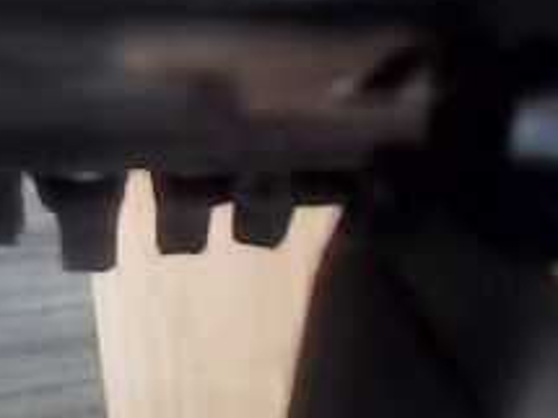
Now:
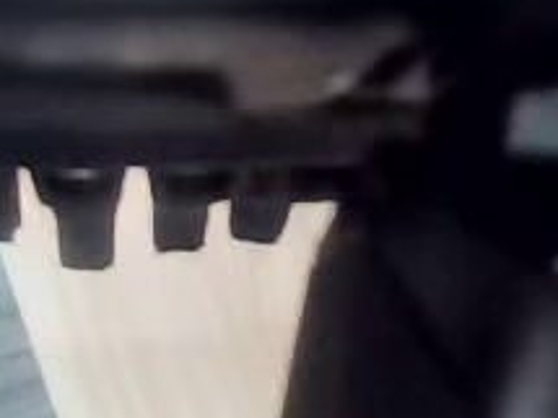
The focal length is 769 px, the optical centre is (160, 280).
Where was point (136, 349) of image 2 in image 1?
[208, 407]
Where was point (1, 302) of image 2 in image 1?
[89, 332]
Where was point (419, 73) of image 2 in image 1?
on the gripper
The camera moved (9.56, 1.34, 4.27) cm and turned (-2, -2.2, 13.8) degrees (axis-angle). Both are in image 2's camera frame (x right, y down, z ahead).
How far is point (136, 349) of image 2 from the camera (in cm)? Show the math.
Match in image 1: (208, 407)
Lens distortion: small
With the camera's turn undone = (208, 407) rotated by (2, 2.2, -13.8) degrees = (263, 362)
Shift in x = 263 - 136 = 127 px
Pixels from centre = 263 - 160 = 103 px
Depth = (focal length * move right - pixels from centre * move ahead) / shift = (769 * 9.56 - 103 * 4.27) / 127 = (7351.64 - 439.81) / 127 = 6911.83 / 127 = 54.4 cm
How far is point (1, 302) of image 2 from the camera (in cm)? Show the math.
Match in image 1: (89, 332)
Lens distortion: small
With the camera's turn undone = (89, 332) rotated by (2, 2.2, -13.8) degrees = (130, 317)
Shift in x = 130 - 1 = 129 px
Pixels from centre = 130 - 160 = -30 px
Depth = (focal length * move right - pixels from centre * move ahead) / shift = (769 * 9.56 - (-30) * 4.27) / 129 = (7351.64 - (-128.1)) / 129 = 7479.74 / 129 = 58.0 cm
